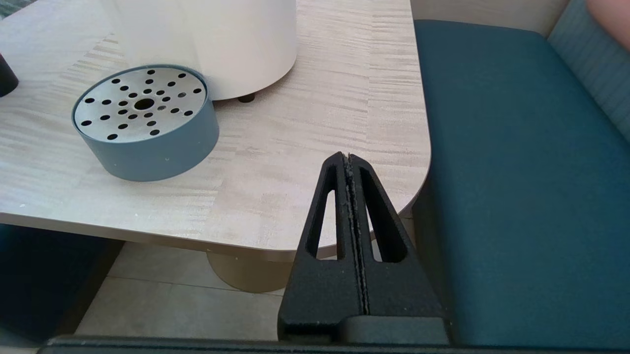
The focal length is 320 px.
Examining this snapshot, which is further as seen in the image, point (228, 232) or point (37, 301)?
point (37, 301)

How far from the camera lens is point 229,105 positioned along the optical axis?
37.3 cm

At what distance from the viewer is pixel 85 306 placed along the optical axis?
931 mm

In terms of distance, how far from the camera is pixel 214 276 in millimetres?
1029

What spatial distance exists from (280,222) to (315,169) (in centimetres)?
6.9

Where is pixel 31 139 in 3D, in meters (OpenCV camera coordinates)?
(-0.301, -0.041, 0.330)

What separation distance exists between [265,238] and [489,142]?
2.362 ft

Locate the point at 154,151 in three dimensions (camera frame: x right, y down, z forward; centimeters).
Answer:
(-14.1, -2.4, 27.5)

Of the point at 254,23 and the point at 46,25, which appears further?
the point at 46,25

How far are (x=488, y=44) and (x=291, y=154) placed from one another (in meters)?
1.098

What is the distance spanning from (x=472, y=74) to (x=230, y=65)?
88.9cm

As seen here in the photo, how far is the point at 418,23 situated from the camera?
1.203 metres

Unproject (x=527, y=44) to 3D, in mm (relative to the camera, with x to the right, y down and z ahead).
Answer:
(747, -475, 1103)

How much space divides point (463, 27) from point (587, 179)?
748 millimetres

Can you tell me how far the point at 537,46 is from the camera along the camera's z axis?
1094 mm

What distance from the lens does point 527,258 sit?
0.585m

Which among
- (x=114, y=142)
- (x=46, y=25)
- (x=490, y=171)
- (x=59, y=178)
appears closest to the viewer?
(x=114, y=142)

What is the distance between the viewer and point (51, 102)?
1.215 ft

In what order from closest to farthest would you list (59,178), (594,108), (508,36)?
(59,178) → (594,108) → (508,36)

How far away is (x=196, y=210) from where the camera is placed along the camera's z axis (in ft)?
0.917

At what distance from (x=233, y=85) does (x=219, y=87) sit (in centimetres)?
1.6

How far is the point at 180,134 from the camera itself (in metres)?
0.281

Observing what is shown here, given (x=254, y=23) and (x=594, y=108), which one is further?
(x=594, y=108)
